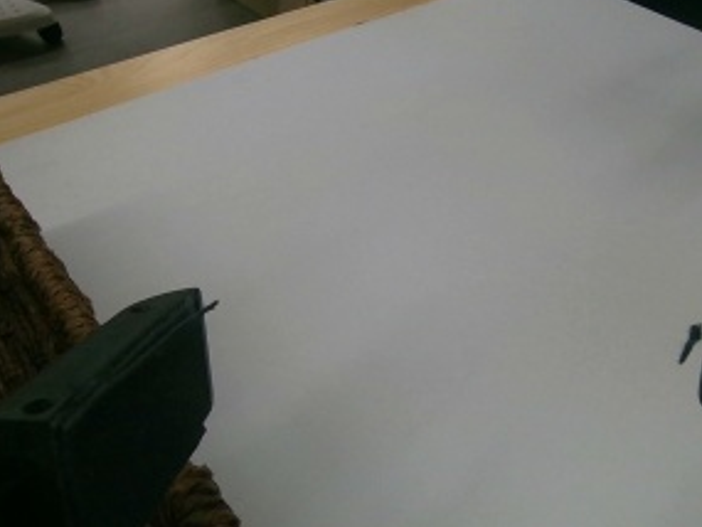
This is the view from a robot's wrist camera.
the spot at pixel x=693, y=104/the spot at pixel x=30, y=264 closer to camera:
the spot at pixel x=30, y=264
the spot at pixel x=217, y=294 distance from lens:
28.3 cm
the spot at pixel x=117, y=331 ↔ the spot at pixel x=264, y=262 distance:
22.2 cm
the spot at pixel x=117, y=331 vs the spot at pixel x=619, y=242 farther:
the spot at pixel x=619, y=242
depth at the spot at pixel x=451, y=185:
34.5 cm
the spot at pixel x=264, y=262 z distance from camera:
29.8 cm
